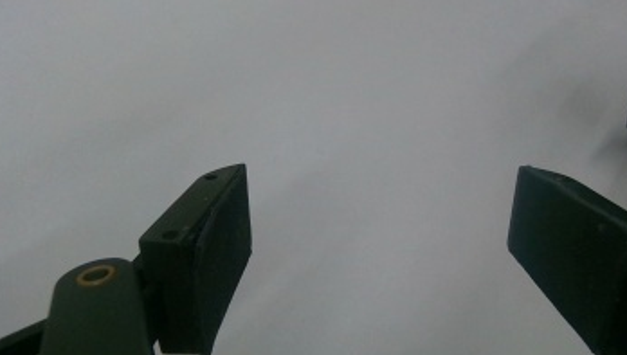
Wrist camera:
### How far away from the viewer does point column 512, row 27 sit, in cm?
31 cm

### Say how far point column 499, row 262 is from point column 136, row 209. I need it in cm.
18 cm

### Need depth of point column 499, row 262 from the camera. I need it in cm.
20 cm

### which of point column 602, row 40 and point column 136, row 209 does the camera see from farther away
Point column 602, row 40

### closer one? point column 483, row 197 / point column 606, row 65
Point column 483, row 197

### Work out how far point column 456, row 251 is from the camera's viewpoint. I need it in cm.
20 cm

